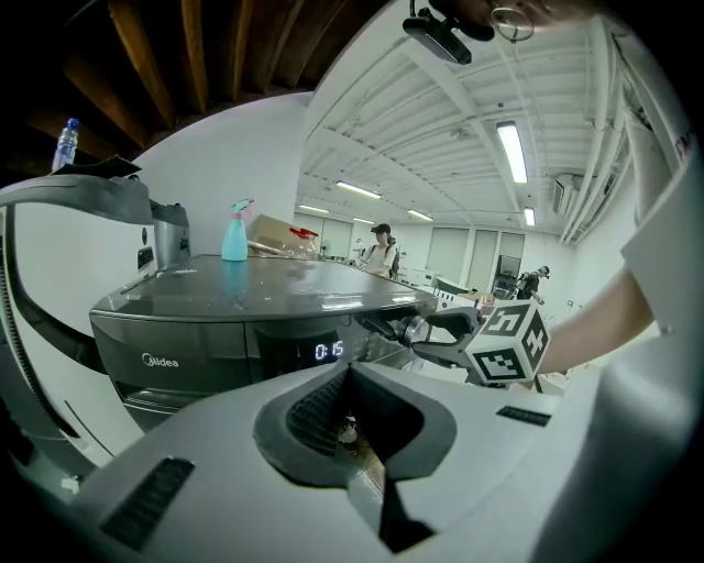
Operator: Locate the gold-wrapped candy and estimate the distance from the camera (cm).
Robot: No gold-wrapped candy in view
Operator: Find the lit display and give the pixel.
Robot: x=328, y=351
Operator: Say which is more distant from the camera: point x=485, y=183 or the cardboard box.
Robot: point x=485, y=183
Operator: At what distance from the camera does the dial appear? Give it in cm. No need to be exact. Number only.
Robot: 28
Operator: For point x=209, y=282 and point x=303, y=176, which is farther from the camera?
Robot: point x=303, y=176
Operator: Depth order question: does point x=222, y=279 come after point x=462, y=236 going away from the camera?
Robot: No
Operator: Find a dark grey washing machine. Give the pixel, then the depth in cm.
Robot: x=220, y=297, 18 centimetres
